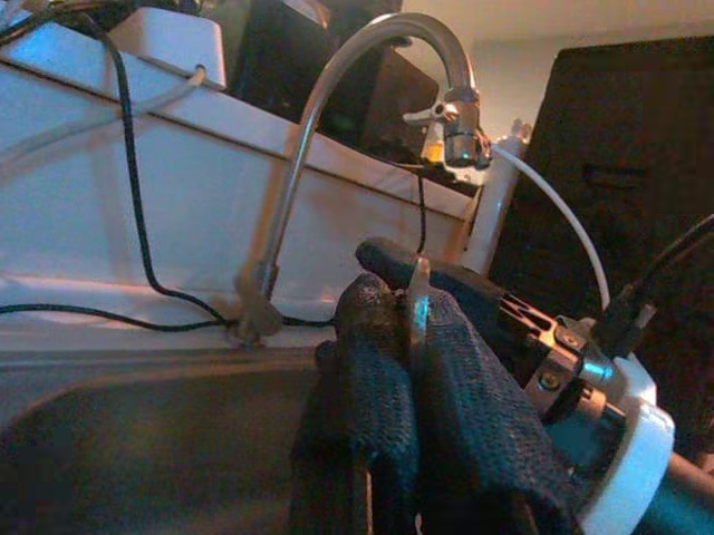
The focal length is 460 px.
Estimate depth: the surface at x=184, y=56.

Roughly 0.359 meters

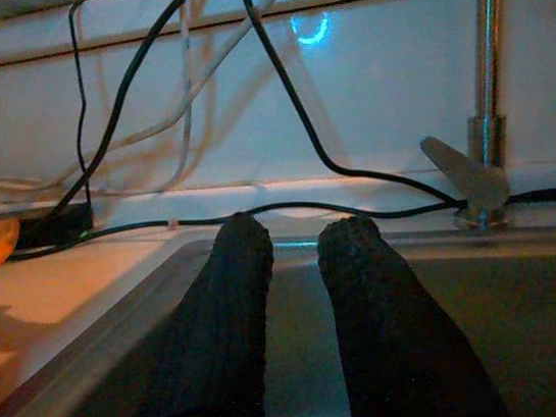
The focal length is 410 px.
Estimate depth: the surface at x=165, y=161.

Roughly 0.433 meters

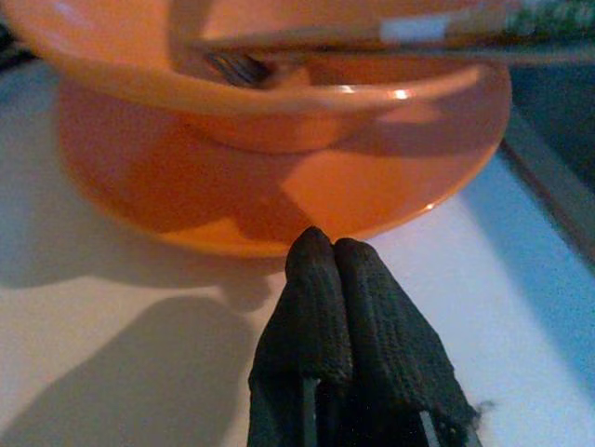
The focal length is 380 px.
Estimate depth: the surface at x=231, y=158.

Roughly 0.157 meters

